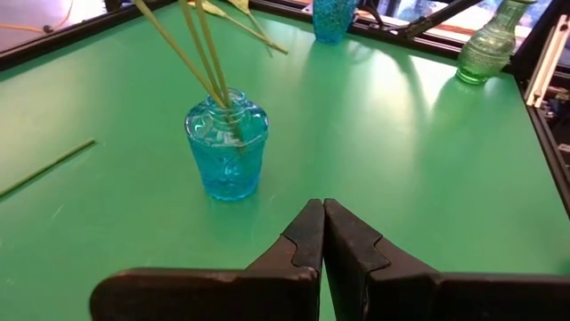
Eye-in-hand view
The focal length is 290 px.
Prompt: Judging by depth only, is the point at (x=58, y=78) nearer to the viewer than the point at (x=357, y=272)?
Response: nope

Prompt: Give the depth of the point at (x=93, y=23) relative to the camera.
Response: 501 mm

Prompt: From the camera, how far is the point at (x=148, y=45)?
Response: 491 mm

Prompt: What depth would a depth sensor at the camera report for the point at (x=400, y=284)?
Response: 44 mm

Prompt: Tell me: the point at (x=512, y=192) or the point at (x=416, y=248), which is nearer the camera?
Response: the point at (x=416, y=248)

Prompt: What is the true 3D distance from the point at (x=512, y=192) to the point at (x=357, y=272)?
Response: 366 mm

